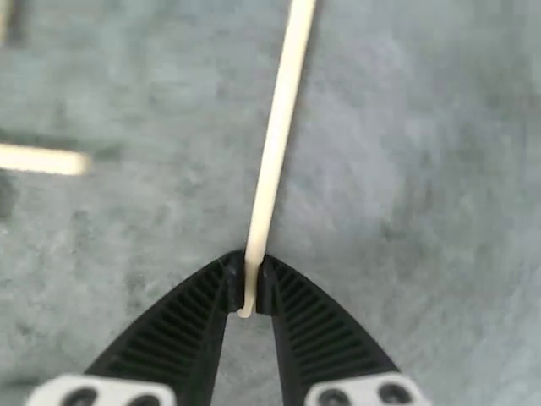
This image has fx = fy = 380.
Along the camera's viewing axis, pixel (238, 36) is 0.097 meters out.
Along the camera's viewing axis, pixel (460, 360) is 0.156 meters out.
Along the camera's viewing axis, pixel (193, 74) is 0.099 meters out.
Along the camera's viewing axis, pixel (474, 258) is 0.136 meters out.
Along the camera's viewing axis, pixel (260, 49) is 0.099 meters out.
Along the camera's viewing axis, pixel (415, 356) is 0.151 meters out.
